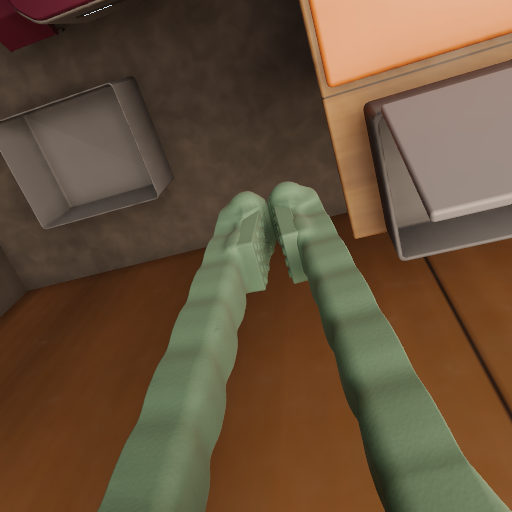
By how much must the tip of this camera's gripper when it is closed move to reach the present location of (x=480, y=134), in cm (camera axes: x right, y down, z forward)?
(9.7, -4.2, 3.2)

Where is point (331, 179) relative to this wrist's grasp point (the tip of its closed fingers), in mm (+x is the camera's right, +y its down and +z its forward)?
(175, -169, 891)

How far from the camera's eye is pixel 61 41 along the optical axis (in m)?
0.977

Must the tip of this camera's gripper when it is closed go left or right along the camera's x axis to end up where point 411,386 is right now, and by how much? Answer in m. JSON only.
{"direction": "right", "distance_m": 0.020}

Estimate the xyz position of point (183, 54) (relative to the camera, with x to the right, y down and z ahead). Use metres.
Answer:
(-0.158, -0.438, 0.967)

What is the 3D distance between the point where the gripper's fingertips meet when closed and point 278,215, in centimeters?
2.2

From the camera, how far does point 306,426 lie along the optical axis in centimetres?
54.9

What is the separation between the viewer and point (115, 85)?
2.908ft

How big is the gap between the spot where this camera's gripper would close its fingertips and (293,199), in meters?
0.019

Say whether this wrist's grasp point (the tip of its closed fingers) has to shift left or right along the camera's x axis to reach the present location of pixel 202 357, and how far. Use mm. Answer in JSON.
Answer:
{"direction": "left", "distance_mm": 18}

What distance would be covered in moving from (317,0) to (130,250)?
3.330 feet

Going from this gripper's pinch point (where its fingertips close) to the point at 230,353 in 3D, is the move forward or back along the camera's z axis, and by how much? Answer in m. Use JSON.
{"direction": "back", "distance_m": 0.063}

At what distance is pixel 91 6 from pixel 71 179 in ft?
1.621

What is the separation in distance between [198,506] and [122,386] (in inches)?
28.21

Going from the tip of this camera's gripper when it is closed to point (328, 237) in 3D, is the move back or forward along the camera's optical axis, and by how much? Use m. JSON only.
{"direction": "back", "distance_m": 0.042}

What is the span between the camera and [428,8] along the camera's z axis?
0.878 feet

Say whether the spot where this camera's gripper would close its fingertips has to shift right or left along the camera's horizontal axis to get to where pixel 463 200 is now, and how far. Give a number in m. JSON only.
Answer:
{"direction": "right", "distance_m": 0.077}

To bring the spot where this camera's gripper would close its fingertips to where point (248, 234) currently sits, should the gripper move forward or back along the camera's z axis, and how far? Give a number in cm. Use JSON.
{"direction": "back", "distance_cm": 3.0}

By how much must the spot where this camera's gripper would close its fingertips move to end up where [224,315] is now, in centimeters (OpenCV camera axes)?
(-1.4, 2.9, -6.2)

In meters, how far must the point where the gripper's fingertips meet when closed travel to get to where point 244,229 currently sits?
0.028
